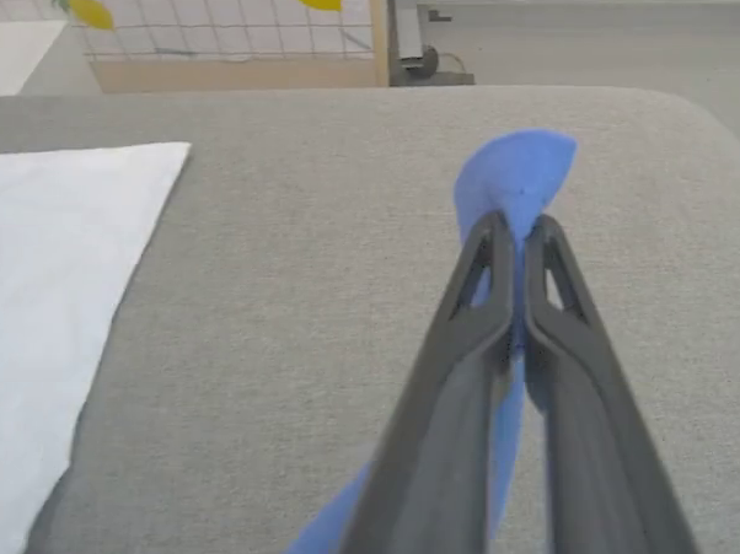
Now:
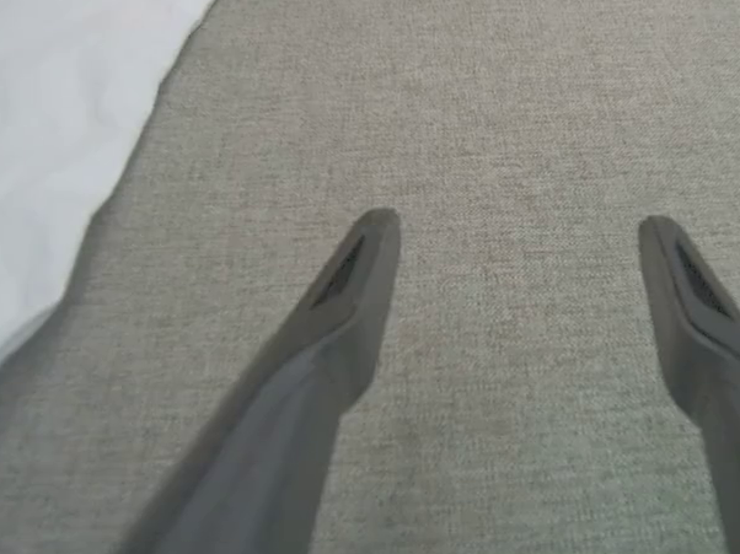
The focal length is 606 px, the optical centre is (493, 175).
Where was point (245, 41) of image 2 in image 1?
[163, 281]
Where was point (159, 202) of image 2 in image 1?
[110, 403]
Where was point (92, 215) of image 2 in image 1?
[74, 412]
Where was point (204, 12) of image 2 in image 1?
[139, 255]
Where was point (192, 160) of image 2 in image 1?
[128, 375]
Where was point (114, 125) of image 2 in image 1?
[85, 351]
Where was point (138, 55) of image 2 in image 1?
[98, 294]
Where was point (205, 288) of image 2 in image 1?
[133, 457]
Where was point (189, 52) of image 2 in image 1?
[129, 290]
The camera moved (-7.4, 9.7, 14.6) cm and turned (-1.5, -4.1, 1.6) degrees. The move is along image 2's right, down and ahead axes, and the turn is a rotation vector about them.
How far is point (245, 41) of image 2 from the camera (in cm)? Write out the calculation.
In image 1: (163, 281)
Lens distortion: small
With the camera's turn undone = (163, 281) rotated by (1.5, 4.1, -1.6) degrees = (221, 270)
Disparity in y = 270 - 41 = 229 px
Pixels from centre = 270 - 175 = 95 px
Depth = (focal length * move down - pixels from centre * move ahead) / disparity = (606 * 9.7 - 95 * 14.6) / 229 = (5878.2 - 1387) / 229 = 4491.2 / 229 = 19.6 cm
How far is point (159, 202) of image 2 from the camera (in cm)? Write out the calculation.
In image 1: (110, 403)
Lens distortion: small
With the camera's turn undone = (110, 403) rotated by (1.5, 4.1, -1.6) degrees = (177, 386)
Disparity in y = 386 - 202 = 184 px
Pixels from centre = 386 - 175 = 211 px
Depth = (focal length * move down - pixels from centre * move ahead) / disparity = (606 * 9.7 - 211 * 14.6) / 184 = (5878.2 - 3080.6) / 184 = 2797.6 / 184 = 15.2 cm
